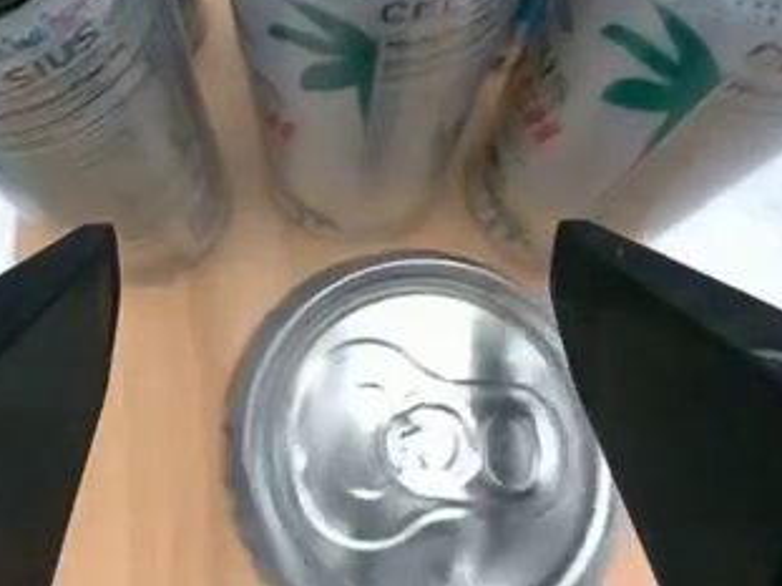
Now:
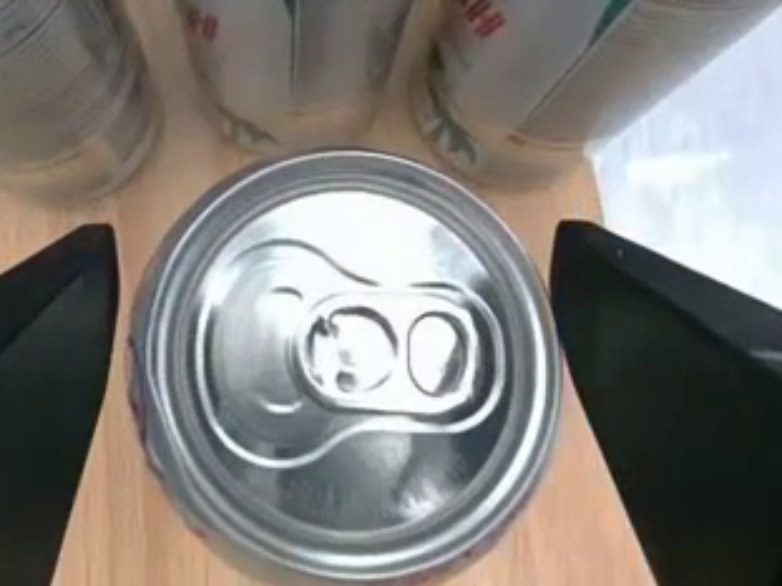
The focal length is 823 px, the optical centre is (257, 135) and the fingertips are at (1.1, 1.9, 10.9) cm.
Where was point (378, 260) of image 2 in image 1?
[456, 360]
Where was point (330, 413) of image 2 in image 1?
[413, 501]
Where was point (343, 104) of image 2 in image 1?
[405, 196]
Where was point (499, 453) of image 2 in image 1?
[569, 541]
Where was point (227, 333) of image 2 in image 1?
[317, 423]
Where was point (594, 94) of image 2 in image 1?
[646, 196]
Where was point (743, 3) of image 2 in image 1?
[781, 129]
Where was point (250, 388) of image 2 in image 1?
[338, 475]
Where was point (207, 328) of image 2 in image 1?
[299, 418]
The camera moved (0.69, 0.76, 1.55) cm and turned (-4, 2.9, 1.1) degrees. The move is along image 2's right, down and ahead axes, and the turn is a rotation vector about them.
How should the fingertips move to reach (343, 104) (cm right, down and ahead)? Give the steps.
Match in image 1: (405, 196)
Lens distortion: small
Corrected for the turn = (405, 196) rotated by (4, -2.9, -1.1) degrees = (363, 136)
Shift in y = 136 - 104 = 32 px
Pixels from centre = 136 - 135 = 1 px
Depth = (focal length · move down - pixels from centre · move ahead) / shift = (823 · 0.76 - 1 · 1.55) / 32 = (625.48 - 1.55) / 32 = 623.93 / 32 = 19.5 cm
Right of the camera = (x - centre x) · depth / focal length = (343 - 257) · 19.5 / 823 = 2.0 cm
Down from the camera = (y - centre y) · depth / focal length = (104 - 135) · 19.5 / 823 = -0.7 cm
Offset = (right, down, depth) - fingertips = (2.0, -0.7, 19.5) - (1.1, 1.9, 10.9) = (0.9, -2.6, 8.6) cm
Between the fingers? no
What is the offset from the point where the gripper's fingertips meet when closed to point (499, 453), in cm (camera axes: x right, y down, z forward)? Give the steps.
Match in image 1: (569, 541)
Lens distortion: small, but the point shifts too little to triangulate reliably
Depth ≈ 10.6 cm
Right of the camera = (x - centre x) · depth / focal length = (499 - 257) · 10.6 / 823 = 3.1 cm
Down from the camera = (y - centre y) · depth / focal length = (453 - 135) · 10.6 / 823 = 4.1 cm
Offset = (right, down, depth) - fingertips = (3.1, 4.1, 10.6) - (1.1, 1.9, 10.9) = (2.0, 2.2, -0.3) cm
Between the fingers? no
